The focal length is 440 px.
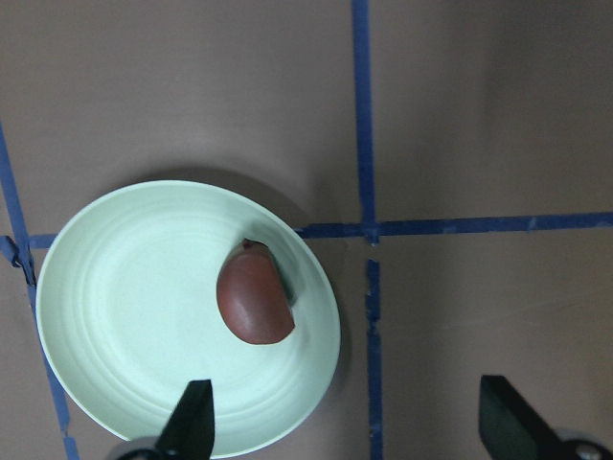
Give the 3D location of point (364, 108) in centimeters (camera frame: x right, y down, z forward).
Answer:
(3.5, -7.7, 27.8)

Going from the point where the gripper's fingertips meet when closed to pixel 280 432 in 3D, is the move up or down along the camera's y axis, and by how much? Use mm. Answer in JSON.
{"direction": "down", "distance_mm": 84}

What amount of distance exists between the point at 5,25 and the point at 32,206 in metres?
0.114

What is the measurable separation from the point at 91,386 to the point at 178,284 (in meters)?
0.099

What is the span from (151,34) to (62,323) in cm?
19.9

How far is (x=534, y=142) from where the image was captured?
0.281 metres

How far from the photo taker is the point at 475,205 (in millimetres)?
292

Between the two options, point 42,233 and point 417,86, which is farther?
point 42,233

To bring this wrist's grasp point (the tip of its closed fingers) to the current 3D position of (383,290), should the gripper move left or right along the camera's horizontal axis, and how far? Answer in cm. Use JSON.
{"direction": "right", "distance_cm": 4.0}

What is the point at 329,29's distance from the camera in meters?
0.267

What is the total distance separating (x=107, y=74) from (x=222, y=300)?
0.158m

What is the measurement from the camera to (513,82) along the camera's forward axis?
0.891ft

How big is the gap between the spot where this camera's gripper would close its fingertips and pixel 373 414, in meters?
0.196

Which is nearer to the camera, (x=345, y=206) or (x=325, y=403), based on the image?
(x=345, y=206)

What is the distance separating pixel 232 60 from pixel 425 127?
0.127 meters

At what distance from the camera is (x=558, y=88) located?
0.272 meters

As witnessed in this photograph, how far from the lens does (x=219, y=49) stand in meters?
0.272

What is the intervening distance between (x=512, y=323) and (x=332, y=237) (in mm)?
142

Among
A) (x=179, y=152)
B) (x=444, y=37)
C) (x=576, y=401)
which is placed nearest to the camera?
(x=444, y=37)

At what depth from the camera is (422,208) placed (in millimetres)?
293

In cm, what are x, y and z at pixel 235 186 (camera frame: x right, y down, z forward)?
(-4.9, -3.0, 29.3)

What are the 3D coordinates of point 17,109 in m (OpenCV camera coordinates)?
(-0.187, -0.078, 0.285)

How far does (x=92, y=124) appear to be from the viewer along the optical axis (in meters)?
0.286

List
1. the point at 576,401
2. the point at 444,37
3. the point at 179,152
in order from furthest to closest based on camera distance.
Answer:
the point at 576,401
the point at 179,152
the point at 444,37

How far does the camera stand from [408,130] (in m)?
0.281

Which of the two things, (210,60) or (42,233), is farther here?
(42,233)

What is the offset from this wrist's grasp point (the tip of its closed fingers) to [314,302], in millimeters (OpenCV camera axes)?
(-9, -10, 139)
